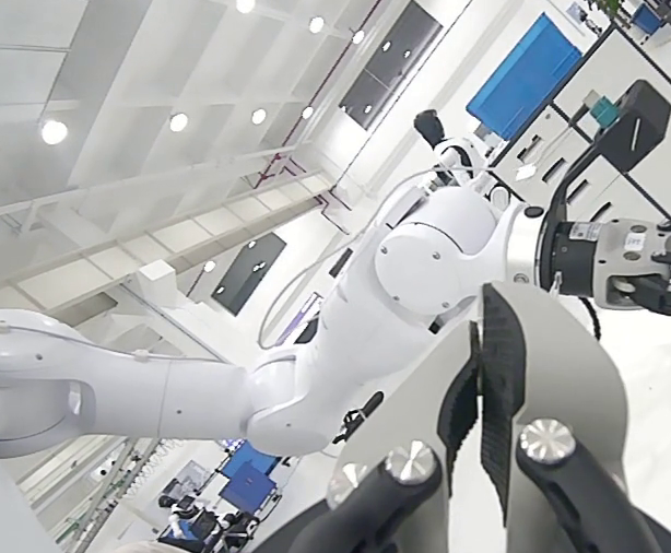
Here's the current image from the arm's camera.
| nearer to lens (the spot at (478,6) / the spot at (181,38)) | the spot at (181,38) |
| shallower of the spot at (269,267) and the spot at (133,81) | the spot at (133,81) |
| farther from camera (the spot at (289,245) vs the spot at (654,506)) | the spot at (289,245) |
| camera depth of the spot at (106,12) | 382 centimeters |
| distance from the spot at (269,267) to the spot at (654,506) | 580 centimeters |
